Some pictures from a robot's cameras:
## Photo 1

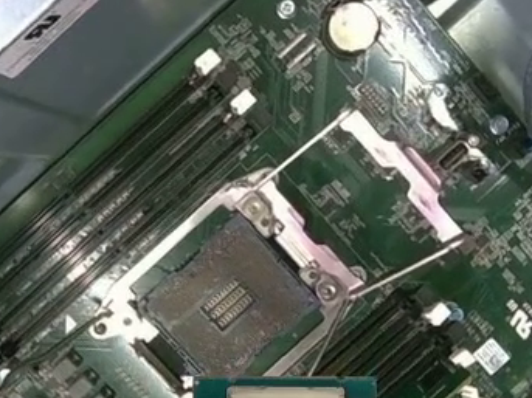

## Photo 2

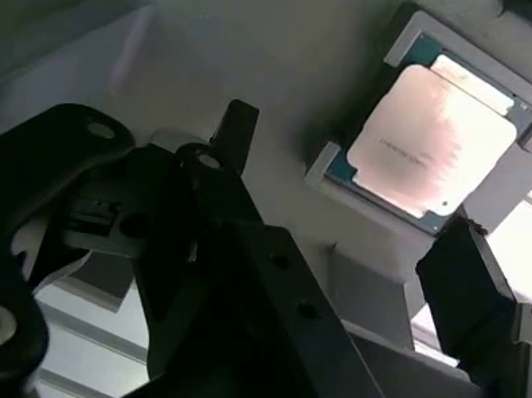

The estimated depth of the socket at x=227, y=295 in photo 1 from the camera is 26 cm.
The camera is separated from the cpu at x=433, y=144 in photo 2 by 16 cm.
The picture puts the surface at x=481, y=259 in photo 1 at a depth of 27 cm.
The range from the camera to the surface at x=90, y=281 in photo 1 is 25 cm.
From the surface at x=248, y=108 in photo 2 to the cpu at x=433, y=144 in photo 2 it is 6 cm.
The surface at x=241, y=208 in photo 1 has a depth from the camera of 25 cm.
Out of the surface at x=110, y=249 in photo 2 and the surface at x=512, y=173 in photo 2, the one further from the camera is the surface at x=512, y=173 in photo 2.
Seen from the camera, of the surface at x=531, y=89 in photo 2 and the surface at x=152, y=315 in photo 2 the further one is the surface at x=531, y=89 in photo 2.
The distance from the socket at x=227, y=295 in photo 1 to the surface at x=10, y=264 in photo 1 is 9 cm.
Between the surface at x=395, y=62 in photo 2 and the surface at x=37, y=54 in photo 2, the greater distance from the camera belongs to the surface at x=395, y=62 in photo 2.
